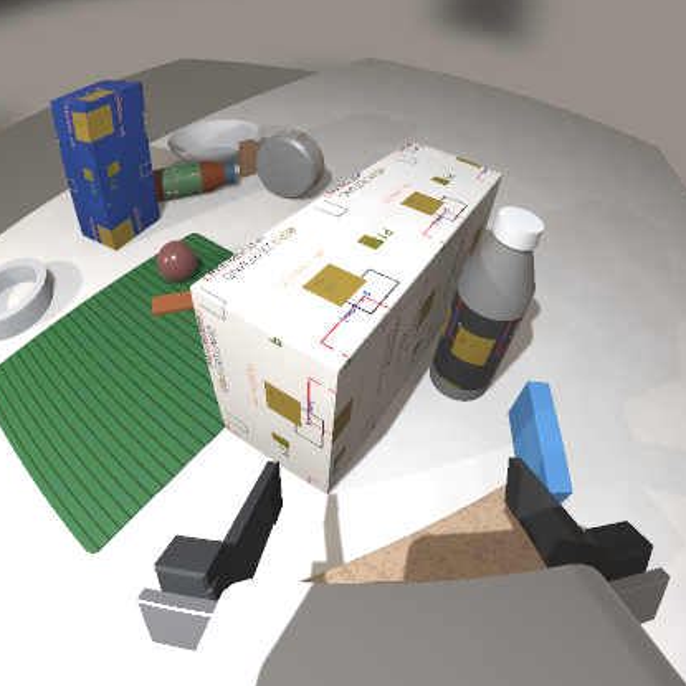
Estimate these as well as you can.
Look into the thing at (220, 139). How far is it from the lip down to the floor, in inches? roughly 1.4 in
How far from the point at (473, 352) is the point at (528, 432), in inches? roughly 2.8 in
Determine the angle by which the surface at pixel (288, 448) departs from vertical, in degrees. roughly 0 degrees
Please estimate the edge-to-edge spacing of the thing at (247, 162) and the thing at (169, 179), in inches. roughly 0.7 in
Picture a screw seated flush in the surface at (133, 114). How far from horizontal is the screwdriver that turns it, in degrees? roughly 0 degrees
